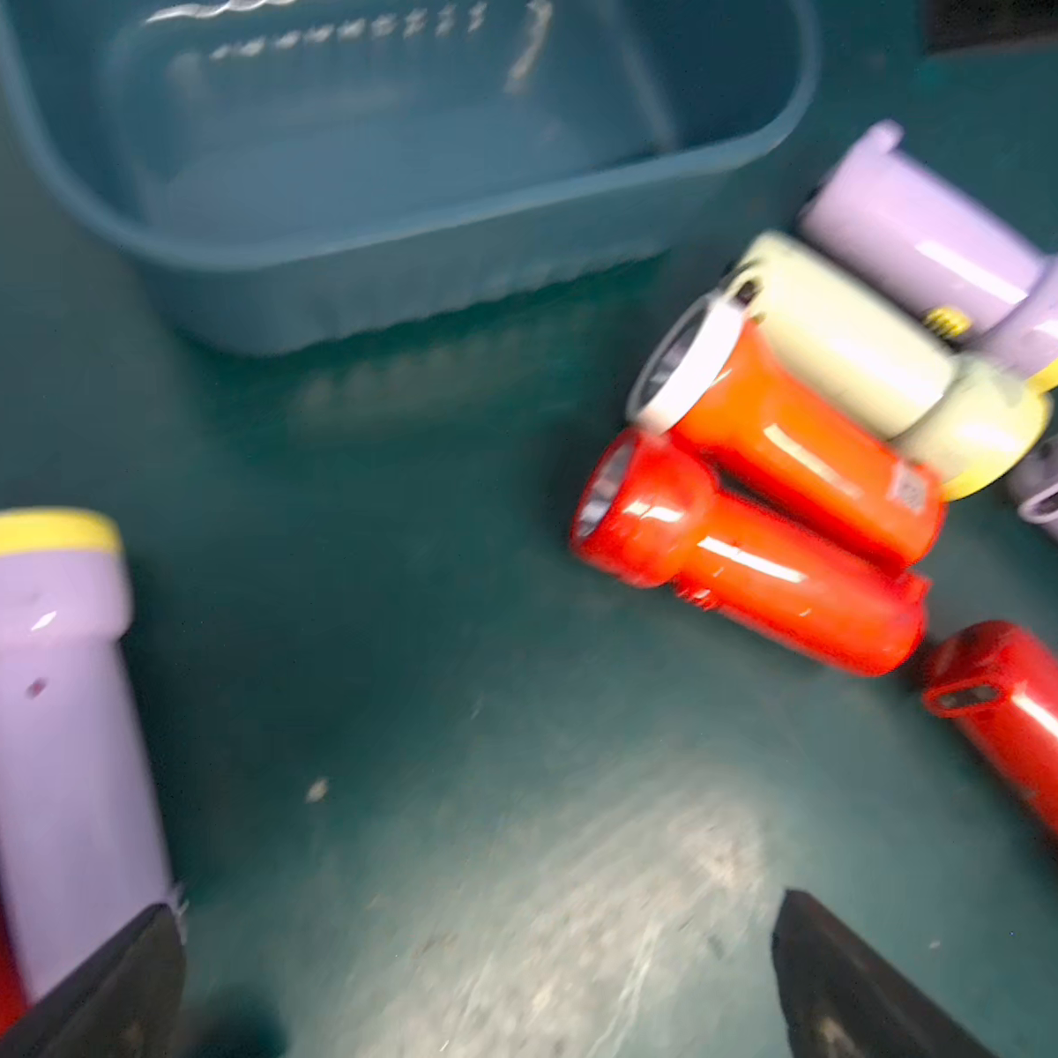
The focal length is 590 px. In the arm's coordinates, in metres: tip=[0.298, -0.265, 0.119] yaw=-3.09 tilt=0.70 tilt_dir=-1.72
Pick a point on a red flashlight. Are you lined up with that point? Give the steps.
Red flashlight: pixel (657, 526)
Going straight down, the gripper lands at: (423, 783)
Offset right in the image ≈ 0.068 m
Offset up in the image ≈ 0.075 m
Image right, in the arm's axes = (cos(yaw), sin(yaw)) = (cos(-3.09), sin(-3.09)) = (-0.999, -0.052)
Image up, in the arm's axes = (-sin(yaw), cos(yaw)) = (0.052, -0.999)
Move = offset right × image right + offset up × image up = 0.068 × (-0.999, -0.052) + 0.075 × (0.052, -0.999) = (-0.064, -0.078) m
New position = tip + move = (0.298, -0.265) + (-0.064, -0.078) = (0.234, -0.343) m
Distance to move = √((-0.064)² + (-0.078)²) = 0.101 m
Lined up (within 0.02 m)? 0.101 ≥ 0.02, so no
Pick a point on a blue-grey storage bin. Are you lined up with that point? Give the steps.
Blue-grey storage bin: pixel (339, 167)
Going straight down, the gripper lands at: (423, 783)
Offset right in the image ≈ -0.037 m
Offset up in the image ≈ 0.213 m
Image right, in the arm's axes = (cos(yaw), sin(yaw)) = (cos(-3.09), sin(-3.09)) = (-0.999, -0.052)
Image up, in the arm's axes = (-sin(yaw), cos(yaw)) = (0.052, -0.999)
Move = offset right × image right + offset up × image up = -0.037 × (-0.999, -0.052) + 0.213 × (0.052, -0.999) = (0.048, -0.211) m
New position = tip + move = (0.298, -0.265) + (0.048, -0.211) = (0.346, -0.476) m
Distance to move = √(0.048² + (-0.211)²) = 0.216 m
Lined up (within 0.02 m)? 0.216 ≥ 0.02, so no
